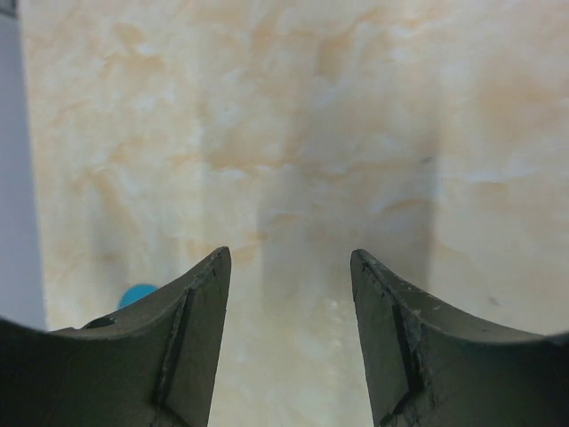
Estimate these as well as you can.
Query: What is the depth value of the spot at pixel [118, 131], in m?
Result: approximately 0.224 meters
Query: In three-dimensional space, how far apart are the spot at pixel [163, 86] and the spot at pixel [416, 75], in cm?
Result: approximately 14.1 centimeters
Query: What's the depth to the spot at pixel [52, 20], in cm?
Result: approximately 25.2 centimeters
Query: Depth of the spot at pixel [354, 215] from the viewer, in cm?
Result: approximately 14.8 centimeters
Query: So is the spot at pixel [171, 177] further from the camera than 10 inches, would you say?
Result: no
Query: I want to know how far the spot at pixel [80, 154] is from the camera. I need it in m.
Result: approximately 0.249 meters
